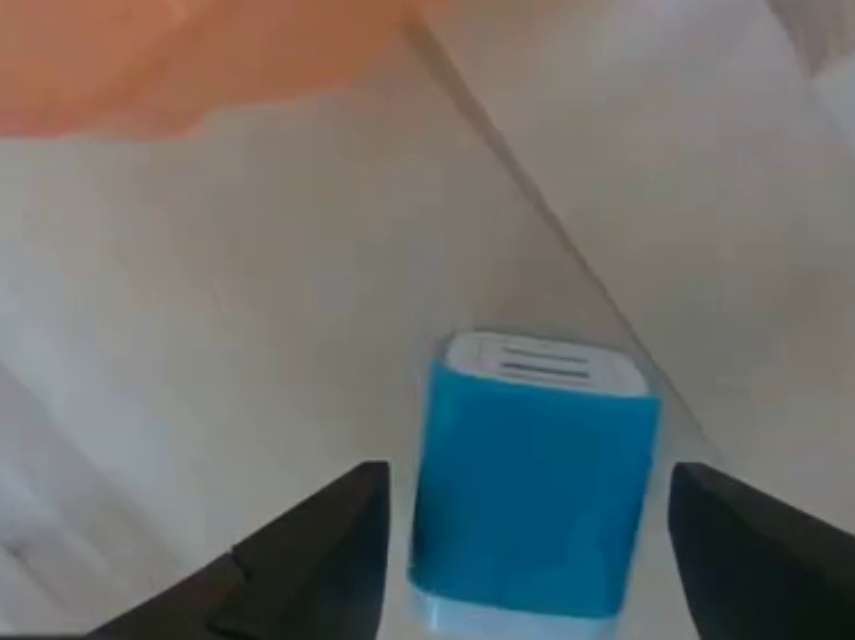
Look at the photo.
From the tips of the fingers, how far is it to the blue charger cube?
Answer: ~0.4 inches
